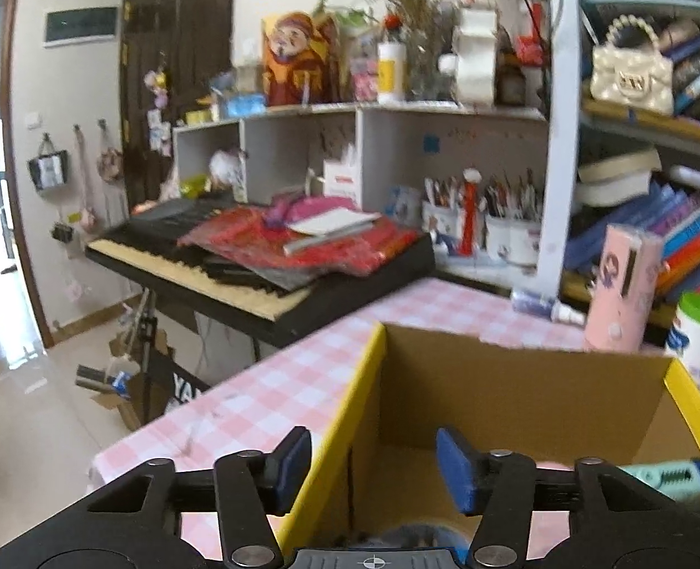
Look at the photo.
Operator: Where along the depth axis is point (143, 23), counting from the camera?
Robot: 173.8 centimeters.
Operator: Straight-line distance, point (143, 23) to point (411, 197)?
Robot: 198.3 centimeters.
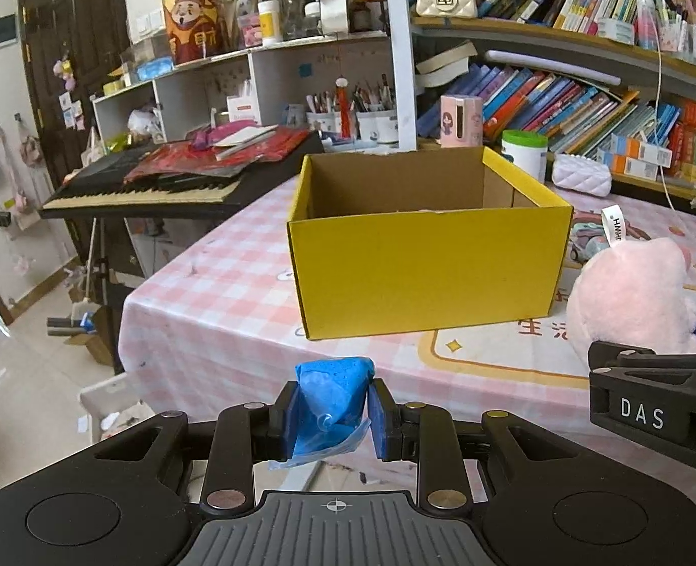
Operator: Where along the depth axis is point (195, 304), counting from the camera?
Robot: 41.1 centimeters.
Operator: Straight-line distance, point (442, 223) to point (517, 371)?
Robot: 14.1 centimeters.
